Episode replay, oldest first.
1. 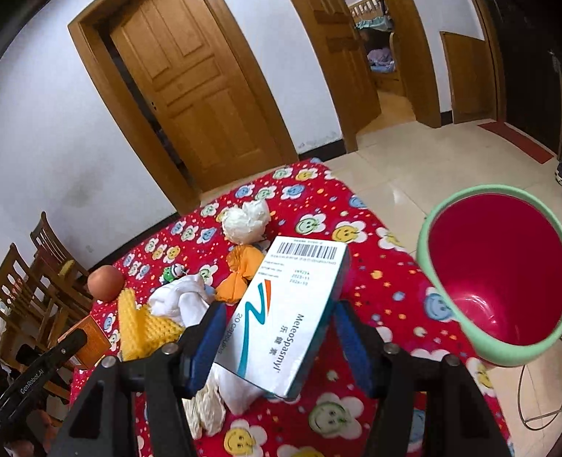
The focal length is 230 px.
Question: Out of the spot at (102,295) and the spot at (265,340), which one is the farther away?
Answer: spot at (102,295)

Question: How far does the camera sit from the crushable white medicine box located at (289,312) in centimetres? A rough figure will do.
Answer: 11

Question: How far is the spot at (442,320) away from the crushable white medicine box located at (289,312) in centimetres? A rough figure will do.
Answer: 13

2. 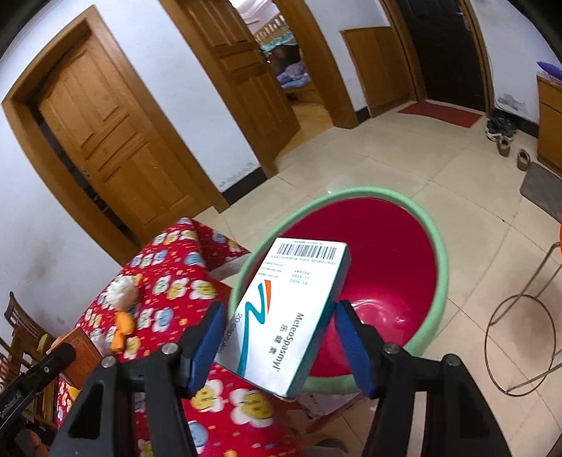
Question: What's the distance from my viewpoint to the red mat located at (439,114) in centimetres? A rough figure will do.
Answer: 144

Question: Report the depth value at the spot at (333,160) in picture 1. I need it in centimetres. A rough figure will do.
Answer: 153

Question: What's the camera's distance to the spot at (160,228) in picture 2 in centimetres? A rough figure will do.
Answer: 176

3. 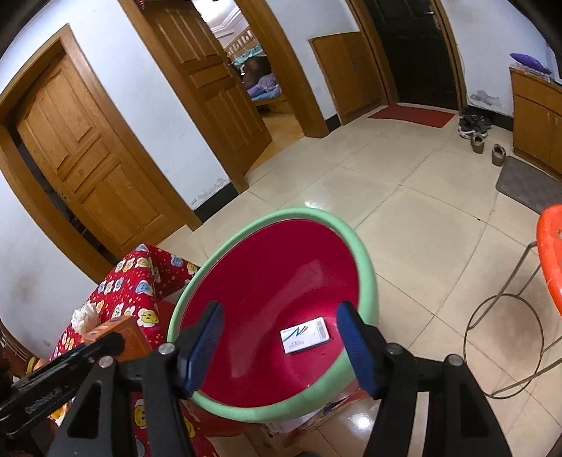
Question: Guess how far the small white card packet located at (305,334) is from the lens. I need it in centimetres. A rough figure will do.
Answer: 38

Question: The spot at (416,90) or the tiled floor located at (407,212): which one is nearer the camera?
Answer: tiled floor located at (407,212)

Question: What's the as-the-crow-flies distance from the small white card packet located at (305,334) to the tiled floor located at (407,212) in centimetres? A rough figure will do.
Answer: 77

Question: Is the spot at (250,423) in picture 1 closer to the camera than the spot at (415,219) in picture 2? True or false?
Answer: True.

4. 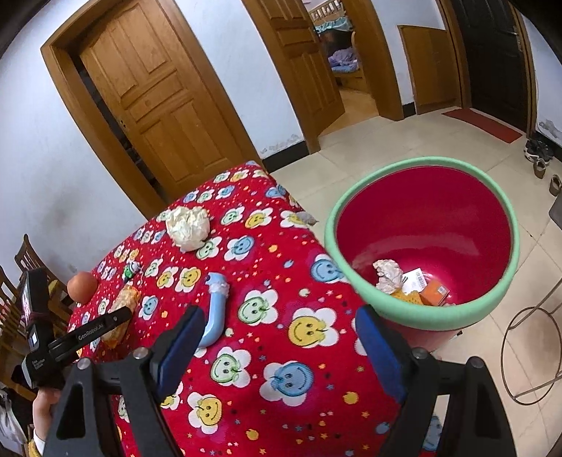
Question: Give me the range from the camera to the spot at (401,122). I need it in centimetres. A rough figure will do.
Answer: 158

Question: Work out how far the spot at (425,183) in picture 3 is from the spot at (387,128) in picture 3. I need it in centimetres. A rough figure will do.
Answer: 84

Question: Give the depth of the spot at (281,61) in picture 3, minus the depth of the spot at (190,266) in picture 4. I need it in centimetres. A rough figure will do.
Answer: 120

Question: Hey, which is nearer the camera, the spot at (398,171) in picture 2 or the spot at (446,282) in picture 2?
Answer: spot at (446,282) in picture 2

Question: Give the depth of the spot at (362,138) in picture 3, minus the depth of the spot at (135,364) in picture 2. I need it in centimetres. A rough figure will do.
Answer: 151

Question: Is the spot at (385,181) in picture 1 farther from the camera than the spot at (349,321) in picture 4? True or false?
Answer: True.

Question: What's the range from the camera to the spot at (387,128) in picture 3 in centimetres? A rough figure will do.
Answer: 156

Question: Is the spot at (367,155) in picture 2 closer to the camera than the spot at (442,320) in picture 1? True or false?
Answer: False.

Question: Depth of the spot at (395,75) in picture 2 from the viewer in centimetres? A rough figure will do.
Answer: 163

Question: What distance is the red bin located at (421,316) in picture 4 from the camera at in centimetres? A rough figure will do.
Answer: 14

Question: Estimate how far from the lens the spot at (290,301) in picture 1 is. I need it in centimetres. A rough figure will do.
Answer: 11

